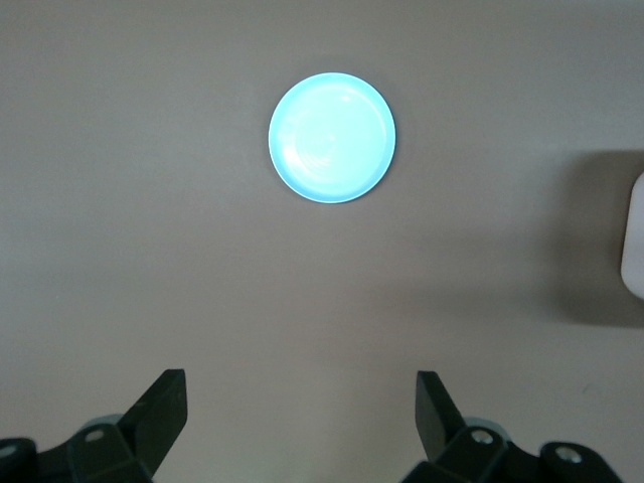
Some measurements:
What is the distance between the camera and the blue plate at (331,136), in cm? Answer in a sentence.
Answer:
The camera is separated from the blue plate at (331,136) by 57.6 centimetres.
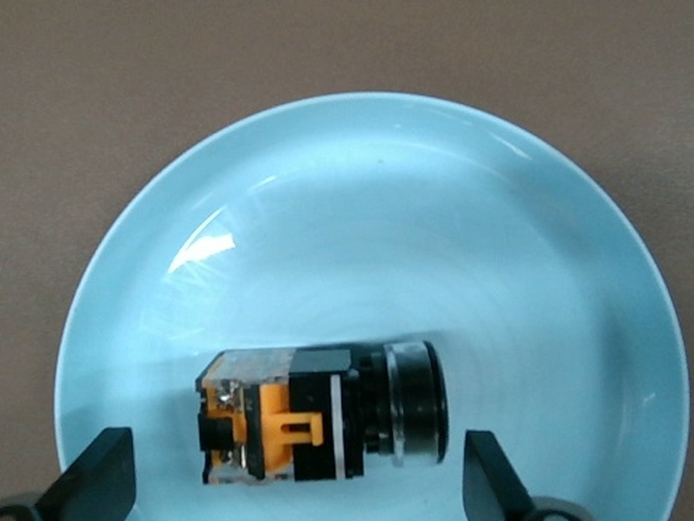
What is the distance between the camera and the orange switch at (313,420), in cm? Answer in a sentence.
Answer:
The camera is separated from the orange switch at (313,420) by 14.7 centimetres.
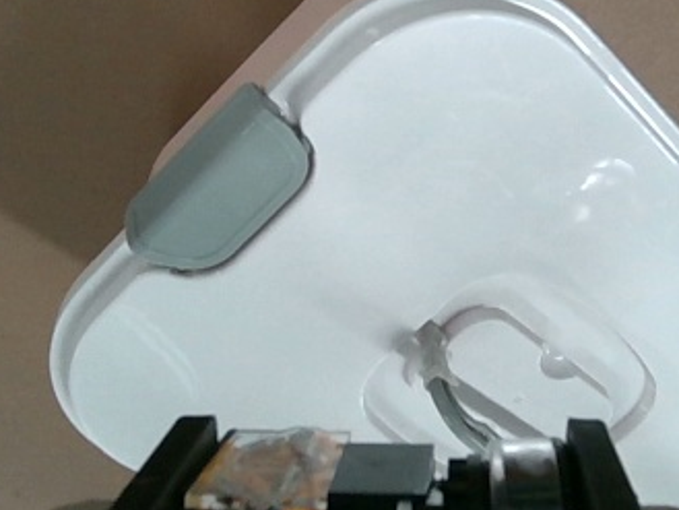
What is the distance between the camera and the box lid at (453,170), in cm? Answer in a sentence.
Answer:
The camera is separated from the box lid at (453,170) by 26.4 centimetres.
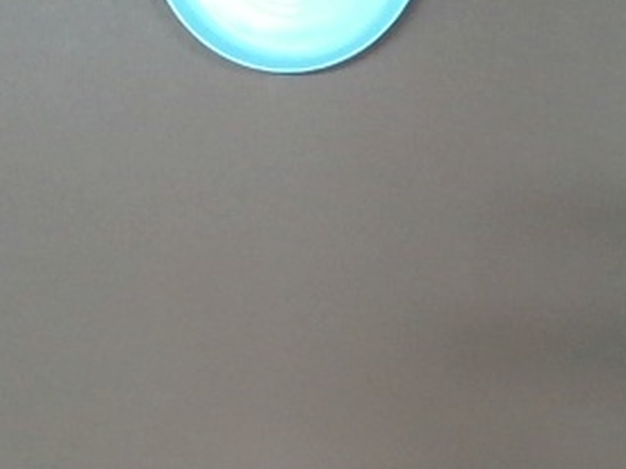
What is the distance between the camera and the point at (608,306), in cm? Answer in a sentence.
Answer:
The camera is separated from the point at (608,306) by 62.1 centimetres.
